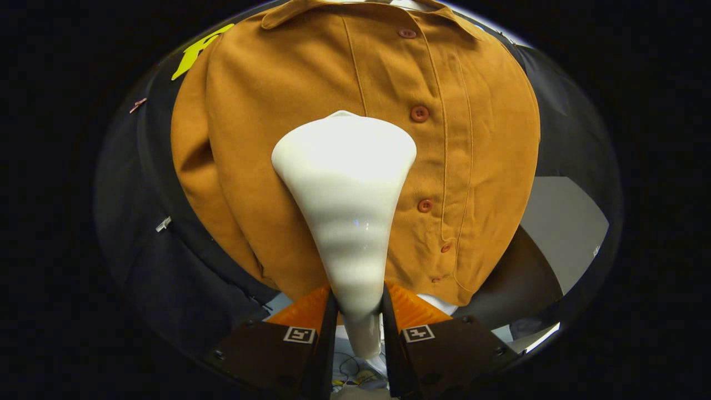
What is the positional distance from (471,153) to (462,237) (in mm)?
120

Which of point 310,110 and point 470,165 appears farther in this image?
point 470,165

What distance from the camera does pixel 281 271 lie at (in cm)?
19.0

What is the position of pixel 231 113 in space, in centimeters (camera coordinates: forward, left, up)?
(9.1, 9.5, 8.1)

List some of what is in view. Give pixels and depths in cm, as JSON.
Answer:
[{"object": "hanging orange shirt", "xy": [275, 135], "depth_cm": 11.5}, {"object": "white garment steamer", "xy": [347, 205], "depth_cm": 10.9}]

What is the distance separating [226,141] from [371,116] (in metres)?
0.116

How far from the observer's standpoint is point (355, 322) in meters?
0.113

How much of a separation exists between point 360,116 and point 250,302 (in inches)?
54.77

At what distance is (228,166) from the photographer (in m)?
0.115

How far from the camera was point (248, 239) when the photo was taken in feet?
0.526

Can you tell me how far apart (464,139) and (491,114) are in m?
0.055

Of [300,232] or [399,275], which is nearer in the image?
[300,232]

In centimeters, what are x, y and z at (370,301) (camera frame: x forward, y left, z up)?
(11.3, -0.8, -7.6)

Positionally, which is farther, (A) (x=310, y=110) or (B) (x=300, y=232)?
(B) (x=300, y=232)

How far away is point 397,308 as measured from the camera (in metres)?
0.097

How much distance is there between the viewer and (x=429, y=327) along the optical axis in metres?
0.064

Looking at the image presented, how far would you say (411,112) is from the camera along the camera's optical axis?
0.409 ft

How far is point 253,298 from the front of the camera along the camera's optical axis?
38.83 inches
